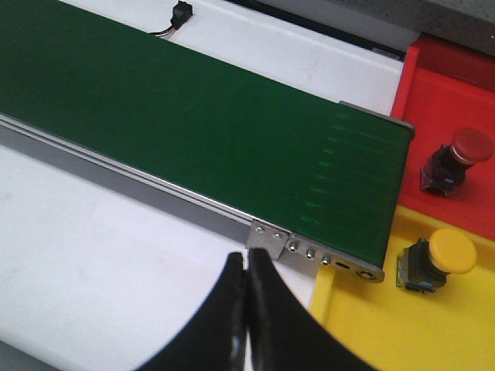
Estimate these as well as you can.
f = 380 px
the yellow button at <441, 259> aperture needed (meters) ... 0.037
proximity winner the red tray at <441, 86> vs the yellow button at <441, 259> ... yellow button
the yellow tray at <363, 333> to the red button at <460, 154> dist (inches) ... 7.4
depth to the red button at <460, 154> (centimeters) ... 36.0
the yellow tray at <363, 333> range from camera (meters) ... 0.344
